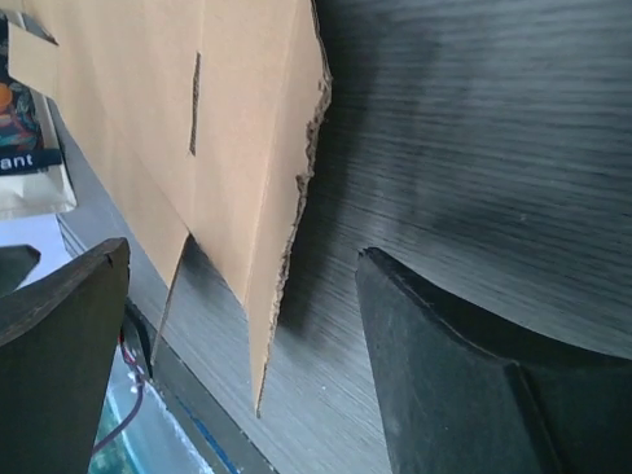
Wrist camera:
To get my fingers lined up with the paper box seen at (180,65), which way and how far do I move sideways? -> Approximately 33 mm to the left.
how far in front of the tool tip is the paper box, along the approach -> I'd say 131 mm.
